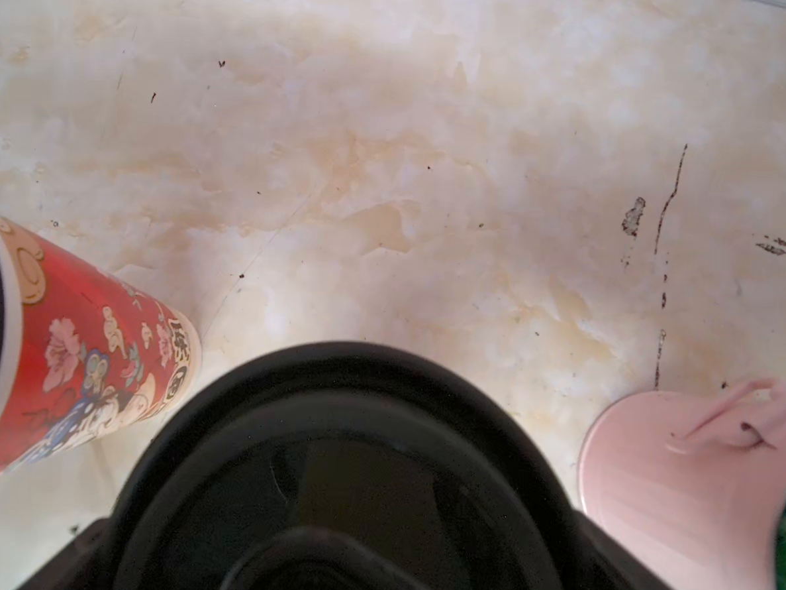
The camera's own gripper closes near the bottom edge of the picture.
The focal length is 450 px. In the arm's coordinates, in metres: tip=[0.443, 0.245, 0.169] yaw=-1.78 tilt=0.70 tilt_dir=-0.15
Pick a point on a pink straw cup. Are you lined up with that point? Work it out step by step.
Pink straw cup: at (688, 481)
Where the gripper would land if lowered straight down: (347, 469)
Error right in the image ≈ 0.126 m
Error up in the image ≈ 0.006 m (measured in the arm's xy plane; from this camera angle, the point appears below the landing spot)
Image right, in the arm's axes = (cos(yaw), sin(yaw)) = (cos(-1.78), sin(-1.78)) = (-0.208, -0.978)
Image up, in the arm's axes = (-sin(yaw), cos(yaw)) = (0.978, -0.208)
Move = error right × image right + error up × image up = 0.126 × (-0.208, -0.978) + 0.006 × (0.978, -0.208) = (-0.020, -0.124) m
Target = tip + move = (0.443, 0.245) + (-0.020, -0.124) = (0.423, 0.121) m
Distance to move = √((-0.020)² + (-0.124)²) = 0.126 m
Lined up (within 0.02 m)? 0.126 ≥ 0.02, so no
